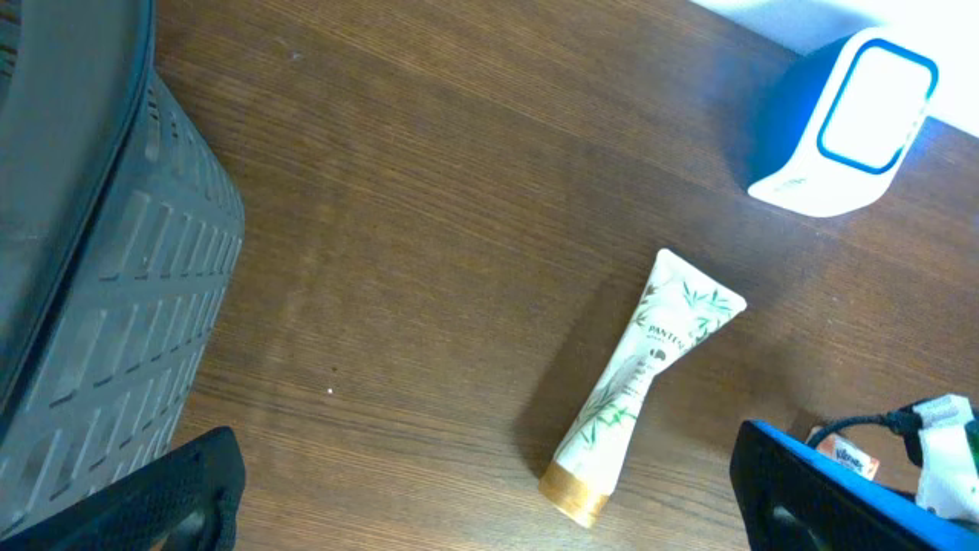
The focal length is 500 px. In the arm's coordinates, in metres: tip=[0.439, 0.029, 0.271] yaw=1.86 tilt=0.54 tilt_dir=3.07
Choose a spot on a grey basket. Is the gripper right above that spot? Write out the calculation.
Grey basket: pixel (113, 349)
Where the gripper would land: (411, 338)
Offset right in the picture ≈ -0.108 m
Offset up in the picture ≈ 0.011 m (measured parallel to the ground, though from here the point appears below the landing spot)
Picture right, in the arm's axes = (cos(yaw), sin(yaw)) = (cos(1.86), sin(1.86)) = (-0.285, 0.958)
Picture up, in the arm's axes = (-sin(yaw), cos(yaw)) = (-0.958, -0.285)
Move = offset right * picture right + offset up * picture up = -0.108 * (-0.285, 0.958) + 0.011 * (-0.958, -0.285) = (0.020, -0.107) m
New position = tip + move = (0.439, 0.029) + (0.020, -0.107) = (0.459, -0.078) m
Distance to move = sqrt(0.020^2 + (-0.107)^2) = 0.109 m
Lined up (within 0.02 m)? 0.109 >= 0.02, so no
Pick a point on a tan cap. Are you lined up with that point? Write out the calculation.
Tan cap: pixel (578, 502)
Where the gripper would land: (411, 338)
Offset right in the picture ≈ 0.116 m
Offset up in the picture ≈ -0.114 m
Picture right, in the arm's axes = (cos(yaw), sin(yaw)) = (cos(1.86), sin(1.86)) = (-0.285, 0.958)
Picture up, in the arm's axes = (-sin(yaw), cos(yaw)) = (-0.958, -0.285)
Move = offset right * picture right + offset up * picture up = 0.116 * (-0.285, 0.958) + (-0.114) * (-0.958, -0.285) = (0.076, 0.144) m
New position = tip + move = (0.439, 0.029) + (0.076, 0.144) = (0.515, 0.173) m
Distance to move = sqrt(0.076^2 + 0.144^2) = 0.163 m
Lined up (within 0.02 m)? 0.163 >= 0.02, so no
